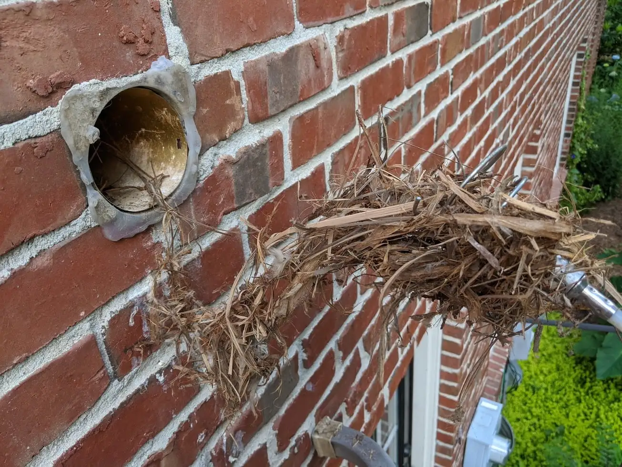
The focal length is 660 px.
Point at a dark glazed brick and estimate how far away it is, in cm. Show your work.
Location: (287, 77)
Edges: (248, 101), (330, 51)
Apparent size = √((330 − 248)² + (101 − 51)²) = 96 px
Real size ≈ 9.8 cm
Distance = focal length × real size ÷ apparent size = 660 × 9.8 ÷ 96 = 67.4 cm
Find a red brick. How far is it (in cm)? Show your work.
Location: (303, 401)
Edges: (277, 448), (333, 352)
Apparent size = √((333 − 277)² + (448 − 352)²) = 111 px
Real size ≈ 14.2 cm
Distance = focal length × real size ÷ apparent size = 660 × 14.2 ÷ 111 = 84.4 cm
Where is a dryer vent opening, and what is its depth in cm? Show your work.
Location: (138, 149)
Edges: (128, 210), (147, 89)
Apparent size = √((147 − 128)² + (210 − 89)²) = 122 px
Real size ≈ 10.2 cm
Distance = focal length × real size ÷ apparent size = 660 × 10.2 ÷ 122 = 55.2 cm
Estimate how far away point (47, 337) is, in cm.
48.9
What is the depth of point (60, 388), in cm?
50.3
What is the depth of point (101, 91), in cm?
48.9
